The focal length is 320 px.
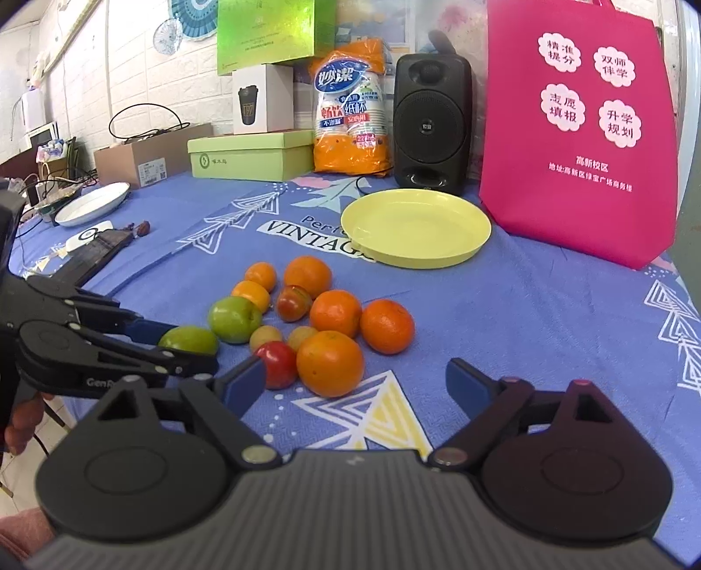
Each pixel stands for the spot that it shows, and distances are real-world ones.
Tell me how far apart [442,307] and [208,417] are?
0.246 m

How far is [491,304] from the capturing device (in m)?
0.283

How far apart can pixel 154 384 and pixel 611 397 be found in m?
0.303

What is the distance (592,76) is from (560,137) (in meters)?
0.128

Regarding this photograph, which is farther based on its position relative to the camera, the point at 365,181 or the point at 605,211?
the point at 365,181

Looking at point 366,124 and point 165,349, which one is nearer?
point 165,349

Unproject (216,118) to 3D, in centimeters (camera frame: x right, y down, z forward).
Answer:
(-37.9, -45.1, 76.8)

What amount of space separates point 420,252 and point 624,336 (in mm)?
240

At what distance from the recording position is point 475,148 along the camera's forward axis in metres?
0.556

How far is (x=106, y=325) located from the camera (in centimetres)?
18.9

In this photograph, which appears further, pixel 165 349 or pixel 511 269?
pixel 511 269

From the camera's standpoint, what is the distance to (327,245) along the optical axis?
389 mm

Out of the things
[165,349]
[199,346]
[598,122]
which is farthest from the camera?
[598,122]

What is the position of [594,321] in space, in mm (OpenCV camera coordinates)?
(234, 39, 251)

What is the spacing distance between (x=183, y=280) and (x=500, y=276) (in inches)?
13.45

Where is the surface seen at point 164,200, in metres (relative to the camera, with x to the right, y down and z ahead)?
(-0.374, -0.159, 0.555)

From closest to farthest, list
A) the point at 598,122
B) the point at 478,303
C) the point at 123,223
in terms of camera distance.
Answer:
the point at 478,303 → the point at 598,122 → the point at 123,223

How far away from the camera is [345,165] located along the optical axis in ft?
1.894

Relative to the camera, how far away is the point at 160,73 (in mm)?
754

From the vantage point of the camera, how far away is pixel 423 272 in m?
0.330

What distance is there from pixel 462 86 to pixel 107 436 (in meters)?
0.526

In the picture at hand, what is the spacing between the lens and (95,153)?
0.688 m

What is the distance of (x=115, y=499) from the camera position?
0.034 metres
